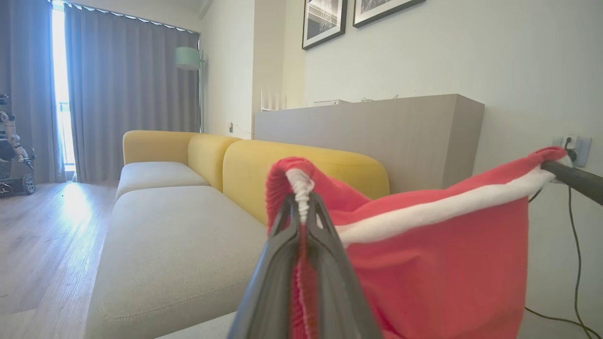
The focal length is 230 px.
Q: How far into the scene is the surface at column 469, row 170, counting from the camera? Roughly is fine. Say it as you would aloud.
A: eighty-five centimetres
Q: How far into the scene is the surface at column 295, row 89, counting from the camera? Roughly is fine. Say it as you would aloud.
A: one hundred eighty-six centimetres
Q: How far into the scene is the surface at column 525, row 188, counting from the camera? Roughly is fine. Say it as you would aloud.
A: sixteen centimetres
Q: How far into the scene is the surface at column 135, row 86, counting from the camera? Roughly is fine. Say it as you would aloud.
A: two hundred ninety-four centimetres
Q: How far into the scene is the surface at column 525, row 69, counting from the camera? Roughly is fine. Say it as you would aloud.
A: seventy-four centimetres
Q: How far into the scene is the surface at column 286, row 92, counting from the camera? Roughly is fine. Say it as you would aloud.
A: one hundred ninety-six centimetres
